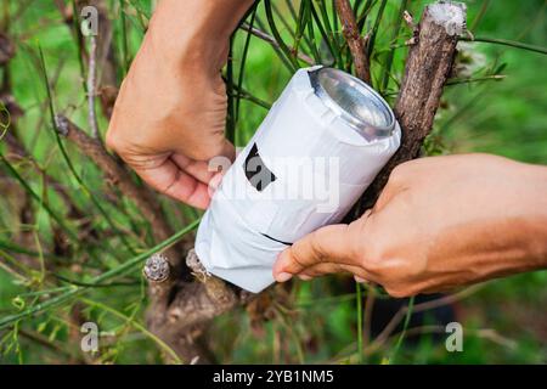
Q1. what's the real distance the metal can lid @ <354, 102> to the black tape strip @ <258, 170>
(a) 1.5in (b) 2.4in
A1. (b) 2.4in

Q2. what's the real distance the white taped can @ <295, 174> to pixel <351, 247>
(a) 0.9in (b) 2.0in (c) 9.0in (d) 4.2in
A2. (b) 2.0in

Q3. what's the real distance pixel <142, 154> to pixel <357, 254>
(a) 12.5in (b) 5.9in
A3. (b) 5.9in

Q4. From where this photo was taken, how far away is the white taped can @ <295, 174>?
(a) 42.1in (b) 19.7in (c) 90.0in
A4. (b) 19.7in

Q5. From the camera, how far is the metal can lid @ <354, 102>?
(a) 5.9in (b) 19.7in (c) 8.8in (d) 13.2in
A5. (b) 19.7in

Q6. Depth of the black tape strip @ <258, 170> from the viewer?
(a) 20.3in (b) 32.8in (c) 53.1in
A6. (a) 20.3in

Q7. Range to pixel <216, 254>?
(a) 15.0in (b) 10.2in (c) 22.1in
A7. (c) 22.1in

